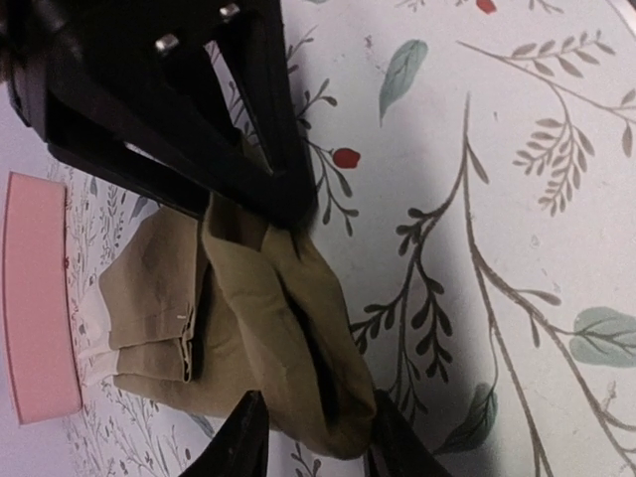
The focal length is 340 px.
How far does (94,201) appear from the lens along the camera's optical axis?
0.265 m

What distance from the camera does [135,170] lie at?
3.88 inches

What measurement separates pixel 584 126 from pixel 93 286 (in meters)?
0.324

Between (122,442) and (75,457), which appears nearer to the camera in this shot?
(122,442)

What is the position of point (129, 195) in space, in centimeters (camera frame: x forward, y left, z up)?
(21.0, 12.9, 2.7)

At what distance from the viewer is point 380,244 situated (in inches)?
3.90

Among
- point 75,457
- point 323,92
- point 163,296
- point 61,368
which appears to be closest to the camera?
point 323,92

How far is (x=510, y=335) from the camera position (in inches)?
2.93

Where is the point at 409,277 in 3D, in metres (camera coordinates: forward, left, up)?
(0.093, -0.027, -0.012)

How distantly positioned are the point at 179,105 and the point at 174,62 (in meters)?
0.012

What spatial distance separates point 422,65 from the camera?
9.3 centimetres

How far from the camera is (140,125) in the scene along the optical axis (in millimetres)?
62

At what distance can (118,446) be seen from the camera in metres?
0.225

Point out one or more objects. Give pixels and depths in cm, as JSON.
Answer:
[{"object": "underwear", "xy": [268, 298], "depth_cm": 9.4}]

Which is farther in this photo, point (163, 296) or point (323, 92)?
point (163, 296)

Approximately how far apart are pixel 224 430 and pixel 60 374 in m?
0.349

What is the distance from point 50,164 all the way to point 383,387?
0.663 m

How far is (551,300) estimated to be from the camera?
0.226 feet
